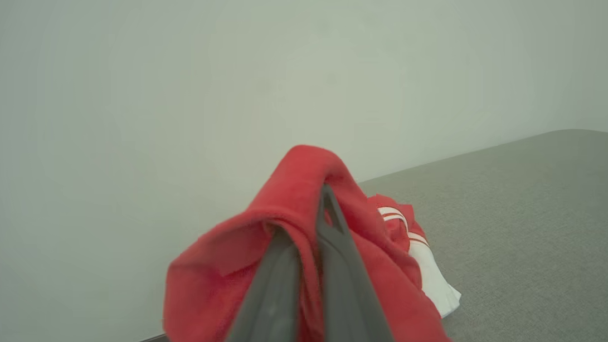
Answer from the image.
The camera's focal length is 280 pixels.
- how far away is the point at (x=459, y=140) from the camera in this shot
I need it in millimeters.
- 682 millimeters or so.
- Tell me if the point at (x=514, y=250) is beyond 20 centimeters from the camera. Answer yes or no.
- Yes.
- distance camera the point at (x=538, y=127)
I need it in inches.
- I'd say 29.1 inches.
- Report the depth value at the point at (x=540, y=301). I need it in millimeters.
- I'd estimate 239 millimeters.
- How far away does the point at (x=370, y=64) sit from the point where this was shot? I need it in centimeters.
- The point at (x=370, y=64) sits about 55.7 centimeters away.
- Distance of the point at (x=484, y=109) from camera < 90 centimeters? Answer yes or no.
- Yes.
